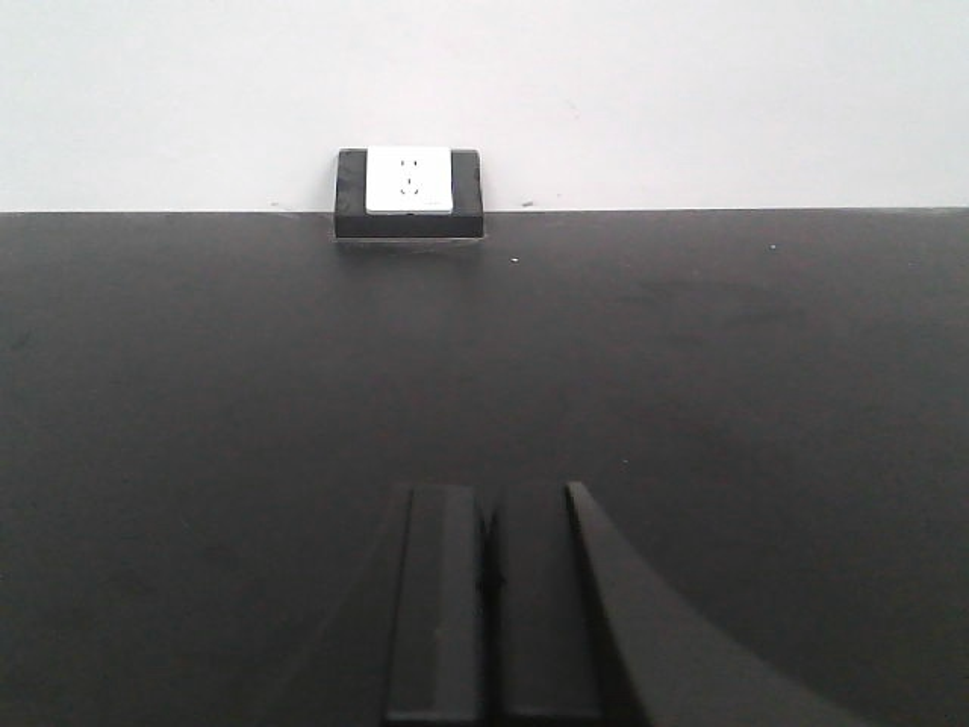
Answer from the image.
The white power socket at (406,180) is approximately 84mm in width.
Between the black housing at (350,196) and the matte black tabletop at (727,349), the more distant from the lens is the black housing.
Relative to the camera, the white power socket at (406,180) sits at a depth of 748mm.
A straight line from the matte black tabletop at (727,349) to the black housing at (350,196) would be 395mm long.
